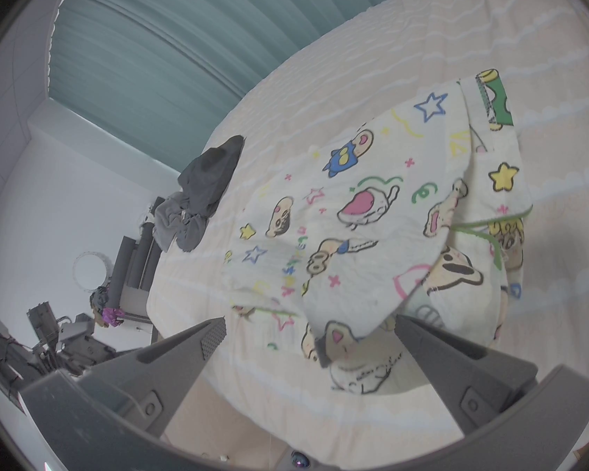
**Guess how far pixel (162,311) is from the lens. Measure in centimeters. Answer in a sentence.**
The camera sees pixel (162,311) at a depth of 54.0 cm.

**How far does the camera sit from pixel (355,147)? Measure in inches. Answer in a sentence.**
From the viewpoint of this photo, pixel (355,147) is 6.1 in away.

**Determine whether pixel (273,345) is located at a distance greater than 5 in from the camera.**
yes

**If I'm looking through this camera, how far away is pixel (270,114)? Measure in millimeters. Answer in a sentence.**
From where the picture was taken, pixel (270,114) is about 487 mm away.

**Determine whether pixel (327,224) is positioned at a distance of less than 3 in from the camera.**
no

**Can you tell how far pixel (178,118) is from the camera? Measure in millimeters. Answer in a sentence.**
The z-distance from the camera to pixel (178,118) is 1520 mm.

